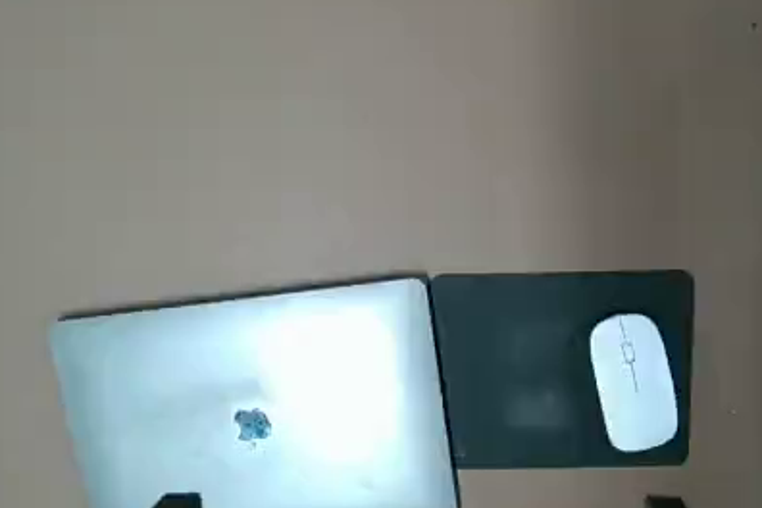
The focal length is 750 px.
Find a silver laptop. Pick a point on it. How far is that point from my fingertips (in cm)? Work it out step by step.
Where the fingertips would meet: at (429, 506), depth ≈ 15.6 cm
Silver laptop: at (293, 406), depth ≈ 59.8 cm
Forward = object depth - fingertip depth = 59.8 - 15.6 = 44.2 cm
Right of the fingertips ≈ -13.2 cm
Down from the fingertips ≈ 6.4 cm
Straight-line distance = √(forward² + right² + down²) = √(44.2² + (-13.2)² + 6.4²) = 46.6 cm
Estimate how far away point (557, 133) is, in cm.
57.1
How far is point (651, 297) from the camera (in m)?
0.591
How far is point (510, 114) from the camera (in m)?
0.569
